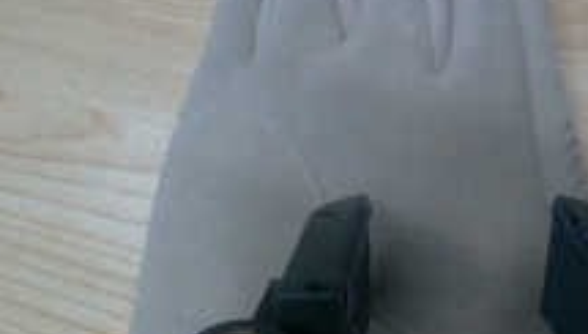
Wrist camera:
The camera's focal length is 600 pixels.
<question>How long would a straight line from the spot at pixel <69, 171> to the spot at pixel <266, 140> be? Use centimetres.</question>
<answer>about 5.7 centimeters</answer>
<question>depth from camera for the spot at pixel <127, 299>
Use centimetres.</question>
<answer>about 13.3 centimeters</answer>
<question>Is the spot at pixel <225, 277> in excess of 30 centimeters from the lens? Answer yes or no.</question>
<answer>no</answer>
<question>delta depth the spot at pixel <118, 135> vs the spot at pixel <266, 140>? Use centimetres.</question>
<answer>about 3.2 centimeters</answer>
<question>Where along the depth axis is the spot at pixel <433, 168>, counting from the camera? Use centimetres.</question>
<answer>about 11.0 centimeters</answer>
